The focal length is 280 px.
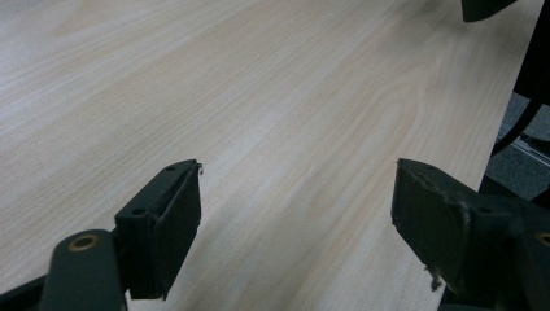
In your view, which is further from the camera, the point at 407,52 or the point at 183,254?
the point at 407,52

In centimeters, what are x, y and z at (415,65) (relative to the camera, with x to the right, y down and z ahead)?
(10.4, -6.7, 20.7)

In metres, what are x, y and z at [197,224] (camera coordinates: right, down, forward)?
(-0.025, 0.022, 0.090)

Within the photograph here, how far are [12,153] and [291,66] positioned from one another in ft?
0.491

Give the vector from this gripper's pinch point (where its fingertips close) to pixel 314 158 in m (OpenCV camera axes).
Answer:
(0.011, -0.006, 0.034)

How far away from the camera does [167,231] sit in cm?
7.1

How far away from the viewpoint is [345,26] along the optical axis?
0.711 feet

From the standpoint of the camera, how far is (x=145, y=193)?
0.239 feet

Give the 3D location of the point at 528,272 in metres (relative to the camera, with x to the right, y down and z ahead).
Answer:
(0.046, 0.021, 0.051)

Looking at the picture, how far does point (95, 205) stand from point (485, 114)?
0.781 feet

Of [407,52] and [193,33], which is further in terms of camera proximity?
[407,52]

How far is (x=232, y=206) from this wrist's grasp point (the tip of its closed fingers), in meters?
0.035

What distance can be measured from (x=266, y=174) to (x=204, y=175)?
0.030m

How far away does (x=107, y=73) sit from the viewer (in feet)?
0.503

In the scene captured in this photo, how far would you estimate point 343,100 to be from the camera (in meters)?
0.174

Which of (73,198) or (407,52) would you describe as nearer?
(73,198)

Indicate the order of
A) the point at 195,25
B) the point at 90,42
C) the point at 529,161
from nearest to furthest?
the point at 90,42
the point at 195,25
the point at 529,161

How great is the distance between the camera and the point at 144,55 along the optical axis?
0.165 meters

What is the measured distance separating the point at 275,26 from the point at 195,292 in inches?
6.90

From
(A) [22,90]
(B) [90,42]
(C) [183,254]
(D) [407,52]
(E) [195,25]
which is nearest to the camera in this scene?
(C) [183,254]

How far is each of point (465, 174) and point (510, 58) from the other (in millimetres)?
149

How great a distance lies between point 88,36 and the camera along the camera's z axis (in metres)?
0.165

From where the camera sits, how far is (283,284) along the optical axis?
0.373ft

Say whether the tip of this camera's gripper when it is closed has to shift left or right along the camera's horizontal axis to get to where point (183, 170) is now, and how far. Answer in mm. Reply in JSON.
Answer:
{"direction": "left", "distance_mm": 38}

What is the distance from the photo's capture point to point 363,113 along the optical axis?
0.171 meters

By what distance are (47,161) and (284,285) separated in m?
0.116

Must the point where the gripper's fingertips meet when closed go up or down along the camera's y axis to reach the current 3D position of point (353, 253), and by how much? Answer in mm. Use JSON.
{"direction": "down", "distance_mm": 36}
